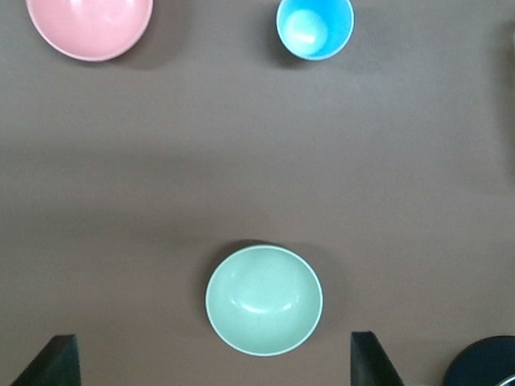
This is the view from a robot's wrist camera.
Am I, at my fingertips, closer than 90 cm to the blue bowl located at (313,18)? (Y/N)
Y
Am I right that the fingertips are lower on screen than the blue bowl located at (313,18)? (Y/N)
Y
